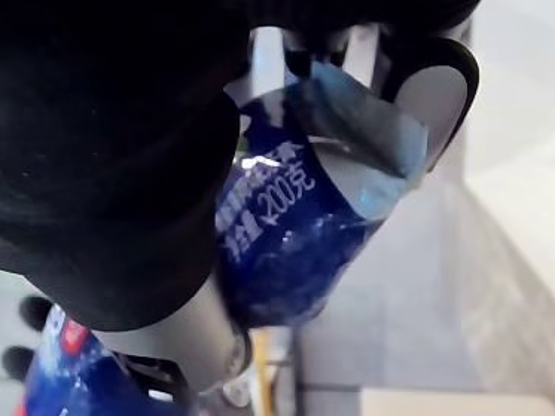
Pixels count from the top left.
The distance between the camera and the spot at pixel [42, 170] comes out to 55 millimeters.
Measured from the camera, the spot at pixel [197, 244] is 78 millimeters away.
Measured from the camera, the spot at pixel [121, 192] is 62 millimeters away.
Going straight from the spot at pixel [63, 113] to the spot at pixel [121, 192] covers 14 millimeters.
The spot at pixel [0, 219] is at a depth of 60 millimeters.
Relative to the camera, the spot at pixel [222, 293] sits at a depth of 109 millimeters.
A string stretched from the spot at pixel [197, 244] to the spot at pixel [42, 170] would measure 30 millimeters.
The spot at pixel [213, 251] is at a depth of 88 millimeters.
